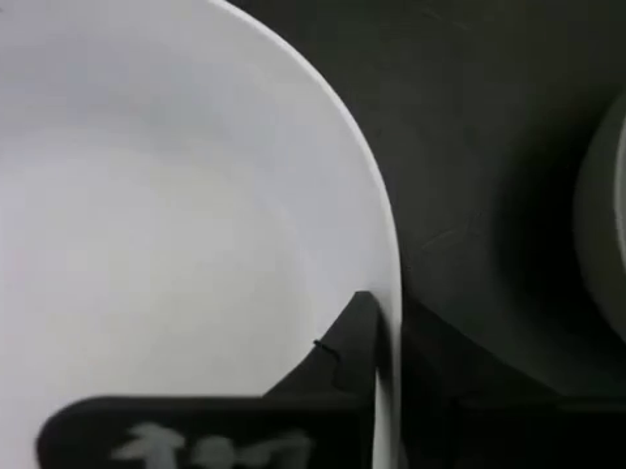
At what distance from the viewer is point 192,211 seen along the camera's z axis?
15.1 centimetres

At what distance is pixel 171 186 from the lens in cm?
15.1

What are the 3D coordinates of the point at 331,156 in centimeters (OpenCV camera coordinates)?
(0.5, -2.1, 11.6)

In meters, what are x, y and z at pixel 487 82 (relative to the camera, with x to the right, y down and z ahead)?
(0.075, -0.066, 0.178)

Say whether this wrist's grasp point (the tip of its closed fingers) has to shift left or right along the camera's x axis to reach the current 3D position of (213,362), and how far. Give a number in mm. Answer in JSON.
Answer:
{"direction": "left", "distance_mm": 52}

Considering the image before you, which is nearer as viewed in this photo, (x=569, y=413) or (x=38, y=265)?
(x=569, y=413)

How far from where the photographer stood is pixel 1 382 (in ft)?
0.496

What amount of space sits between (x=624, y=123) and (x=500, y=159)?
61 mm

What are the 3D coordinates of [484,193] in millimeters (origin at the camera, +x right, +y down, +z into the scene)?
(73, -18, 176)

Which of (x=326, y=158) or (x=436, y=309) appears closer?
(x=326, y=158)

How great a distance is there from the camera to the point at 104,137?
15.1 cm

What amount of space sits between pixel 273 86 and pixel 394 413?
90 mm

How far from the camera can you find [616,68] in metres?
0.174

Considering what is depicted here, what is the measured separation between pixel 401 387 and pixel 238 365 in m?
0.076

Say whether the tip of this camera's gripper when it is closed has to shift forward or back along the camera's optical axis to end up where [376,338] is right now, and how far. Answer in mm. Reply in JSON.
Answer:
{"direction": "back", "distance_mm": 30}

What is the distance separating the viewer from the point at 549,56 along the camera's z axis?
17.6 cm

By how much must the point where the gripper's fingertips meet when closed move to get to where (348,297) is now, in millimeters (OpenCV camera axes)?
(-7, 0, 15)

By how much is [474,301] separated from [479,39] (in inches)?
4.47

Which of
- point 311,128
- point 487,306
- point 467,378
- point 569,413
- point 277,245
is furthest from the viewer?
point 487,306

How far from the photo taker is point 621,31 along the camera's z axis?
174mm

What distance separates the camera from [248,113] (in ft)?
0.429

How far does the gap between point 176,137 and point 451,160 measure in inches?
4.33

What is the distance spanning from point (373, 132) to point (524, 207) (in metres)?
0.072

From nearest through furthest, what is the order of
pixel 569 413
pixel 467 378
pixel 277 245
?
pixel 569 413
pixel 467 378
pixel 277 245

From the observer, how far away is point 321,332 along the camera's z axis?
13.8 centimetres

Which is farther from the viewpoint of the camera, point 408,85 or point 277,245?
point 408,85

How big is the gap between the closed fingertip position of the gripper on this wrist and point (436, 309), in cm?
7.7
